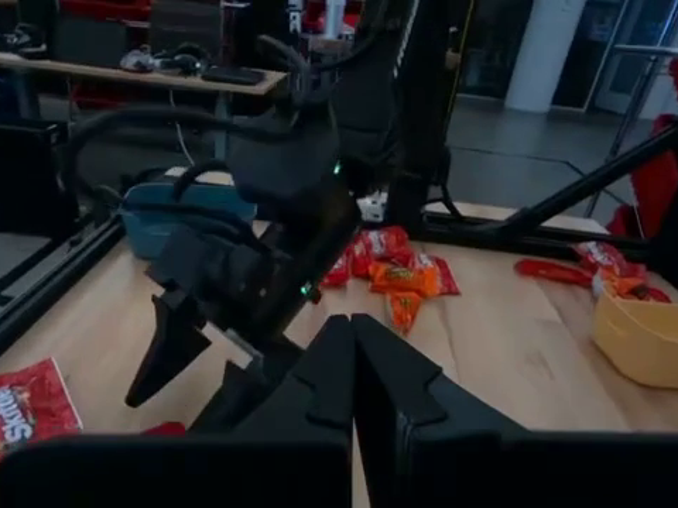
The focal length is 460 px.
- How much extra distance from the camera does the point at (473, 175) have compared with the point at (98, 35)?
- 1.22 metres
- The point at (492, 361) is how far from the camera?
- 0.44 metres
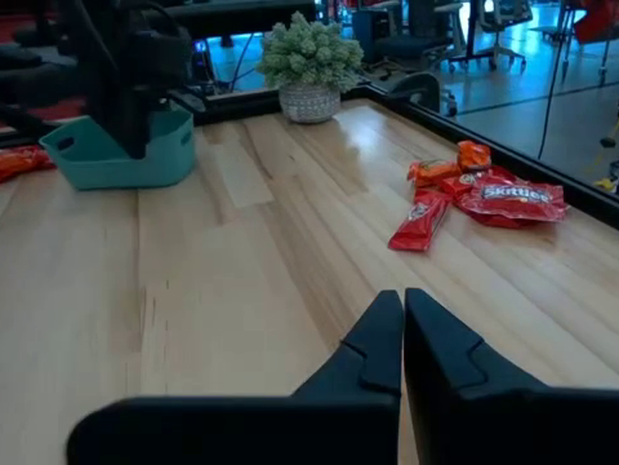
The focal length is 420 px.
- The point at (573, 164) is how far from the camera?
- 2.33 metres
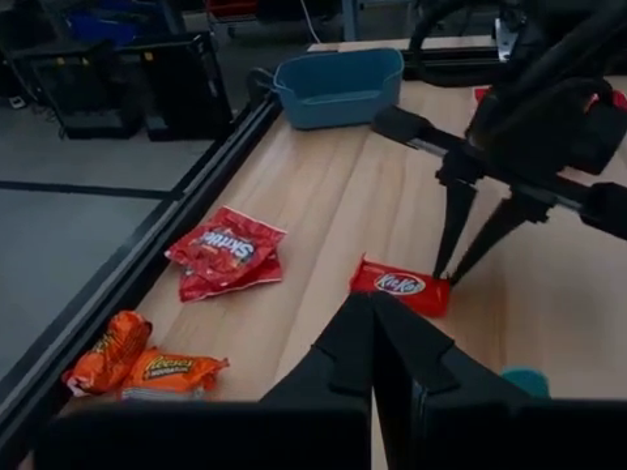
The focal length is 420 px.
- The point at (367, 114) is how far from the camera?
- 0.50 metres
